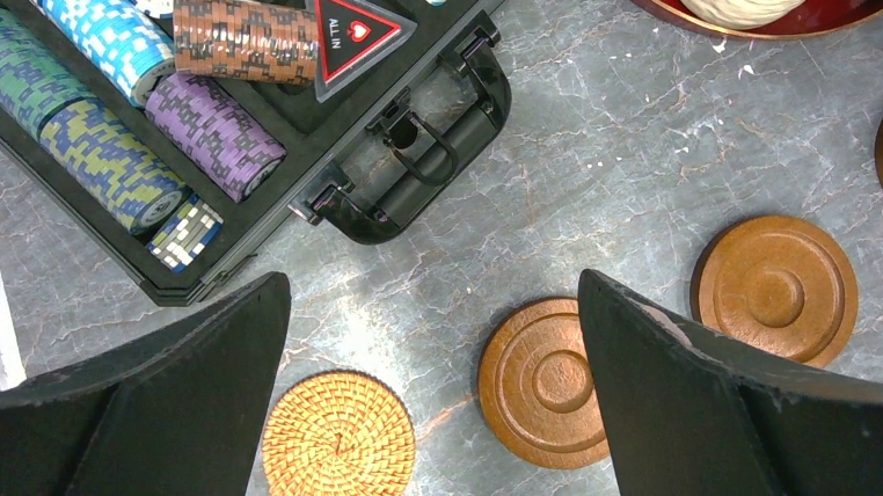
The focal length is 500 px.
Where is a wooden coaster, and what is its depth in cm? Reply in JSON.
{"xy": [775, 296], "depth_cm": 33.3}
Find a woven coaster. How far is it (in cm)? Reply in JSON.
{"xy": [338, 443], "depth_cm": 31.8}
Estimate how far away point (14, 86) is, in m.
0.26
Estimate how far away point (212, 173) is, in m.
0.26
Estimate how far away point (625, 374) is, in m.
0.11
